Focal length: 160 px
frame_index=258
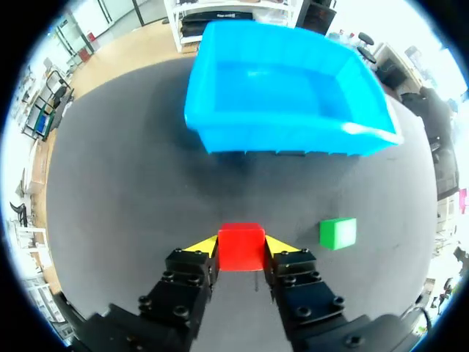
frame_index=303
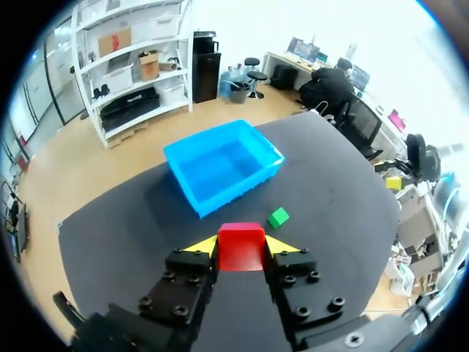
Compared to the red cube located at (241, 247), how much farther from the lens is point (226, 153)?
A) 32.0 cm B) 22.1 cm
A
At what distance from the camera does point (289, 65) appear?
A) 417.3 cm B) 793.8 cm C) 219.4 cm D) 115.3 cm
C
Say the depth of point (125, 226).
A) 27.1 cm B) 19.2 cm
A
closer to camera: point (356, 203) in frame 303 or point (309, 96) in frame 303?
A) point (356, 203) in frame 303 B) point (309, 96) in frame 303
A
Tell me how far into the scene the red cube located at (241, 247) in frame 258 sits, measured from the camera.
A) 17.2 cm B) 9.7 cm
B
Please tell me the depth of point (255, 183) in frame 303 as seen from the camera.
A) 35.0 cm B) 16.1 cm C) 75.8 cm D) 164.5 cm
A
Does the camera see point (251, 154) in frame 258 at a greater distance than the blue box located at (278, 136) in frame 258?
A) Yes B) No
A
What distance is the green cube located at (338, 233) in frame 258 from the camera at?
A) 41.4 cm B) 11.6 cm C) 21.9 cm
B
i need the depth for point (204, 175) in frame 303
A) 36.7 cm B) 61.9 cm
A
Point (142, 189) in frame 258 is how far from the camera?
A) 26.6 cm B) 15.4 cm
B
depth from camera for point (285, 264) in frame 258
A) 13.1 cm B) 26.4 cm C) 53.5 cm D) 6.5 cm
D
